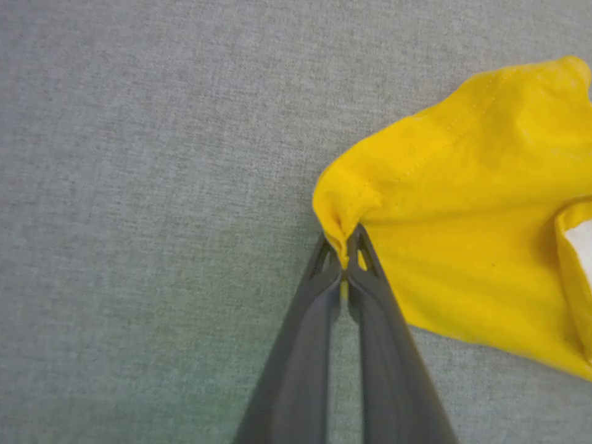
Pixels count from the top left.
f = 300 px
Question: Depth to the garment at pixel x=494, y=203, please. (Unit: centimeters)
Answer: 12.0 cm.

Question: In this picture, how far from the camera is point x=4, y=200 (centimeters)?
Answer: Its depth is about 11.8 cm.

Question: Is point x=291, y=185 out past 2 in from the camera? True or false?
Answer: True

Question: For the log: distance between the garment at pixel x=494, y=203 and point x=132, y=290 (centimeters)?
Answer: Approximately 14.5 cm.

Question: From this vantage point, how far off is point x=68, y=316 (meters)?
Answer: Looks like 0.113 m.

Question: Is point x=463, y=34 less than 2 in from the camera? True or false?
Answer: False

